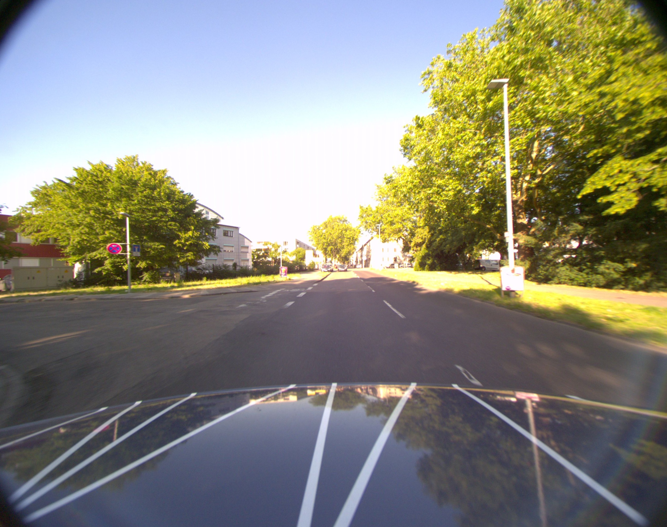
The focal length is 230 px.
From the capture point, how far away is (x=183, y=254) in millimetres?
20483

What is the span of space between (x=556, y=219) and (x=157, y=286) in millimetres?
27815

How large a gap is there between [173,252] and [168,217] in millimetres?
4018

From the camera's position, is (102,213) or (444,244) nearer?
(102,213)

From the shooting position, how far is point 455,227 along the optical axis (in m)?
31.3

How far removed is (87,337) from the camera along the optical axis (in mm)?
6034

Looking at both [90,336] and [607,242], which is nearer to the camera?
[90,336]

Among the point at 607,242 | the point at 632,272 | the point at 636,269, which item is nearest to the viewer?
the point at 636,269

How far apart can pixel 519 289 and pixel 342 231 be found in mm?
63759

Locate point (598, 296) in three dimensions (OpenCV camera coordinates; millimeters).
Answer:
(10591, 1225, 9415)

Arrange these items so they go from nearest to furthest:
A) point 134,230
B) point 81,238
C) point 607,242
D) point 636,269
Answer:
1. point 636,269
2. point 607,242
3. point 81,238
4. point 134,230

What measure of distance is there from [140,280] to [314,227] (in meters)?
53.0

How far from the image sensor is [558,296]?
9.22m

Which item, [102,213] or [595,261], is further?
[102,213]

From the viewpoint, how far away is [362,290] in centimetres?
1377

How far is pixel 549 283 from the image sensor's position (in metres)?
13.1

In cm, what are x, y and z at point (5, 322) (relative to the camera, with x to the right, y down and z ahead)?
(-1118, 192, 795)

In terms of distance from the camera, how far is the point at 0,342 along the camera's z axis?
230 inches

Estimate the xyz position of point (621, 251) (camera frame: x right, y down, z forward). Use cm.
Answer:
(1269, -65, 1036)

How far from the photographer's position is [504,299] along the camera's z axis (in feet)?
28.5

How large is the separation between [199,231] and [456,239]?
2591 cm

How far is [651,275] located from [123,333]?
19.3 meters

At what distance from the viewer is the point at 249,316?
310 inches
